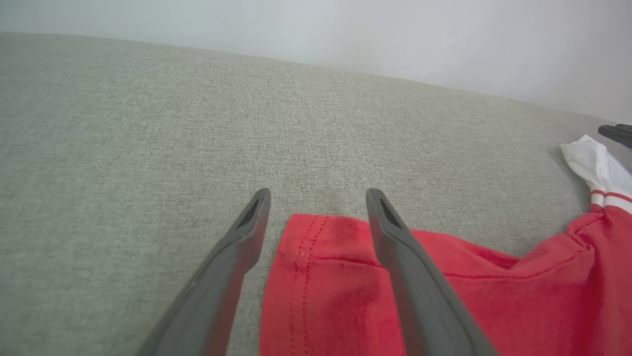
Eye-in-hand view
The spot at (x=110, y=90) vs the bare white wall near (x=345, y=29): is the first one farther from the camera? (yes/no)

No.

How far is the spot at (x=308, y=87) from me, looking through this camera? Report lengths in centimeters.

19.4 cm.

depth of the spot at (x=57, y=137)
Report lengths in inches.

4.8 in.

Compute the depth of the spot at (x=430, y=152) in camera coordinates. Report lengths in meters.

0.171 m.

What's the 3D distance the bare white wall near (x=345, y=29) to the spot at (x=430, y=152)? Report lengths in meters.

0.268 m.

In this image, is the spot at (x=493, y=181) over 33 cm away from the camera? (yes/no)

No.

